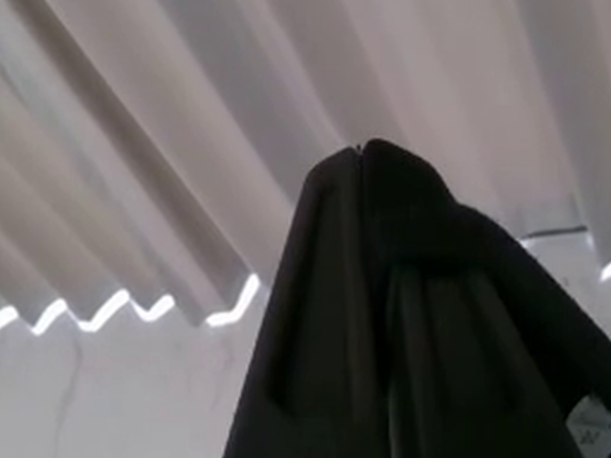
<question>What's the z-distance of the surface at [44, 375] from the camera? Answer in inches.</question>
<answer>72.1</answer>
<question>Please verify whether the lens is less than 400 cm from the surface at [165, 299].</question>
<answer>Yes.</answer>
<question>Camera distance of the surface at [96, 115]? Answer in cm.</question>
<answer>136.1</answer>
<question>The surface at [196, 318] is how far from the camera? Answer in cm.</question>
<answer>174.0</answer>
